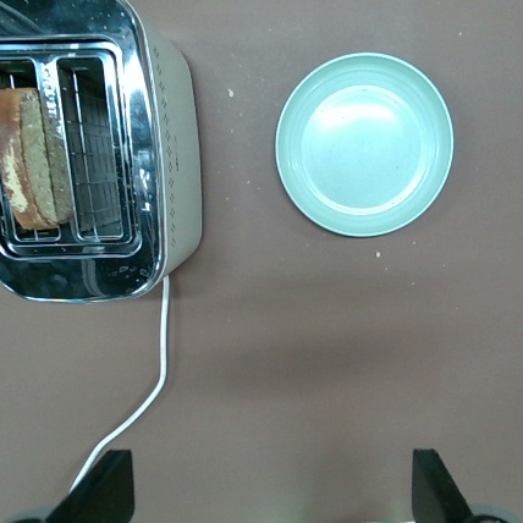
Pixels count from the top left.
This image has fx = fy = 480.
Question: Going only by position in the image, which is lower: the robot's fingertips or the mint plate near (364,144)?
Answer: the robot's fingertips

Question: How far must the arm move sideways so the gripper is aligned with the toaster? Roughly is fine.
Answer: left: 179 mm

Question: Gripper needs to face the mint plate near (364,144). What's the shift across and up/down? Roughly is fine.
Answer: right: 78 mm, up: 183 mm

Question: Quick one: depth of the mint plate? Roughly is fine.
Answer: 541 mm

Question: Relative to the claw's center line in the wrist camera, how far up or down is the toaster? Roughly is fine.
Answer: up: 154 mm

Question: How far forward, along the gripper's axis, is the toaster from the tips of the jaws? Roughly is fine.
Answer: 230 mm

